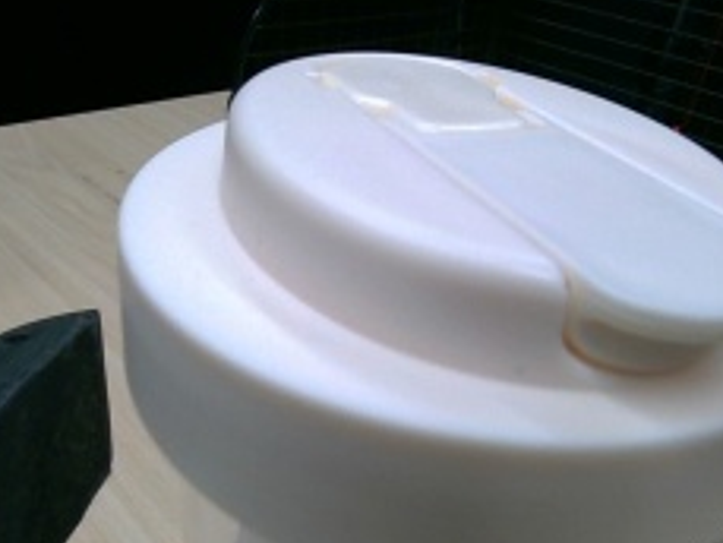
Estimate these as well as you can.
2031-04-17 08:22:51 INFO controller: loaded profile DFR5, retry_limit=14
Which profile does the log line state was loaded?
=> DFR5
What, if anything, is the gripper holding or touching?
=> The gripper does not appear to be holding or touching anything in view.
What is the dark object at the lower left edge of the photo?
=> Apparently a gripper finger
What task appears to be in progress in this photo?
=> The gripper appears to be approaching a white lidded container, possibly to grasp it or open it.
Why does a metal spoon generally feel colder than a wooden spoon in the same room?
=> Metal conducts heat away from the hand more quickly than wood does.
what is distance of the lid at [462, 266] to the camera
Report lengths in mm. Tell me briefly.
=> That's 58 mm.
